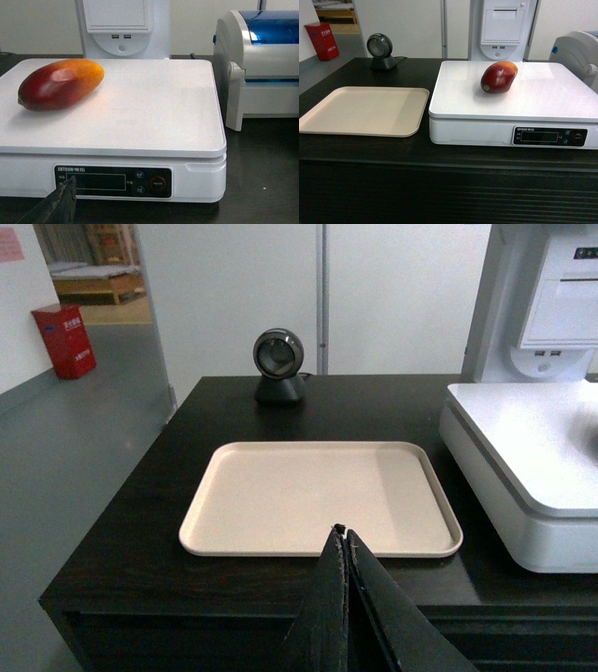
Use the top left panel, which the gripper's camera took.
Q1. In the photo, does the white-and-blue printer seen at 280,66 appear to the left of the hand? Return a boolean.
A1. false

Q2. How much farther forward along the gripper's axis is the white-and-blue printer seen at 280,66 than the fingertips in cm? Leave out the unit.
A2. 37.0

Q3. Which way should I jog the tool to line it up with the mango seen at 61,83, left or right?
A3. left

Q4. What forward distance along the tool axis separates the fingertips from the mango seen at 61,83 in cm? Leave out the unit.
A4. 27.1

